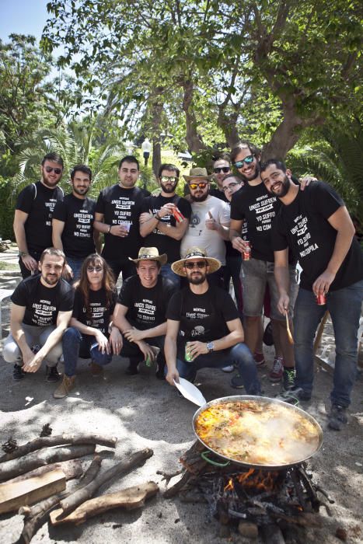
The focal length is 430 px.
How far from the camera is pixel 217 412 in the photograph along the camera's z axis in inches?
118

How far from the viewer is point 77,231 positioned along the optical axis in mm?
5066

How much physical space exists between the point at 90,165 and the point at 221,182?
11.4 m

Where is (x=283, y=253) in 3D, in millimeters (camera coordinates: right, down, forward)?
(961, -172, 4016)

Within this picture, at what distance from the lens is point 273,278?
4441 mm

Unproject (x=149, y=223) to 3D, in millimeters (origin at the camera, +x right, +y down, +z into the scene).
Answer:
(-365, -556, 4875)

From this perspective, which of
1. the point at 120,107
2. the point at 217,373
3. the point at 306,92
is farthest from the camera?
the point at 120,107

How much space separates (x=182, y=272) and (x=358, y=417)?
219cm

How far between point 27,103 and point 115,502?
14969mm

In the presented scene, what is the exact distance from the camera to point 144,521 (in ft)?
8.50

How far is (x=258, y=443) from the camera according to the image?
2.66 m

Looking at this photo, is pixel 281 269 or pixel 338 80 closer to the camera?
pixel 281 269

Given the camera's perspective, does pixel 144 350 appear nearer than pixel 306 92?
Yes

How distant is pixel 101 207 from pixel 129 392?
220 cm

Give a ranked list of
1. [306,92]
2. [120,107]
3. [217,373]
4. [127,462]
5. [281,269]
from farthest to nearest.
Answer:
[120,107] > [306,92] > [217,373] > [281,269] > [127,462]

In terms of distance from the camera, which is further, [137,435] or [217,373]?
[217,373]

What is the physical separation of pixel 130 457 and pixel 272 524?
113 centimetres

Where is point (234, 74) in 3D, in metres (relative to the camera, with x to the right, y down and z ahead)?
(1.00, -3.73, 8.03)

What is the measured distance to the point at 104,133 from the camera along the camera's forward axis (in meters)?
10.3

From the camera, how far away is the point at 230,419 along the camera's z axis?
293 centimetres

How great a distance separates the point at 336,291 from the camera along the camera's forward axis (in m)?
3.65

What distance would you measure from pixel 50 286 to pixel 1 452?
1.71 meters

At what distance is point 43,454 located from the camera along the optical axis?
305cm
